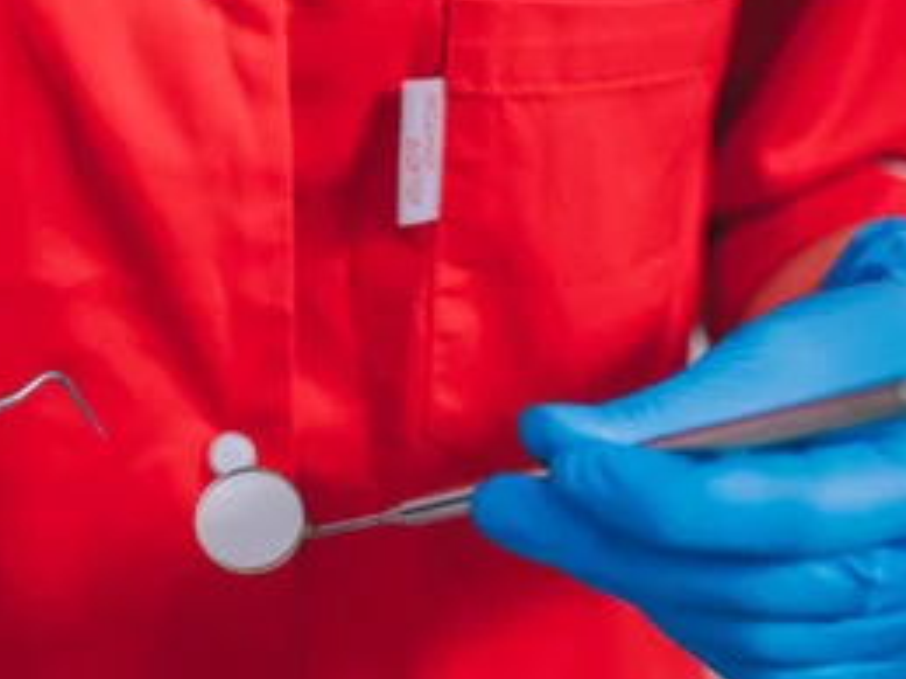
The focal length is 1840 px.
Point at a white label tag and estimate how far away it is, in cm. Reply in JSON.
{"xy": [421, 148], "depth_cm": 42.2}
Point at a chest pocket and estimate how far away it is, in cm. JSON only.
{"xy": [564, 204], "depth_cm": 43.8}
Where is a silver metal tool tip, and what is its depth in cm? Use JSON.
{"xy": [26, 393], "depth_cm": 42.0}
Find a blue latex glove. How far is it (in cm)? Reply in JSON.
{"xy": [802, 516], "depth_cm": 40.2}
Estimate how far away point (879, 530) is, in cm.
40.9
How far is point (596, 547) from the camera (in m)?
0.411
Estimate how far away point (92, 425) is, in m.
0.437
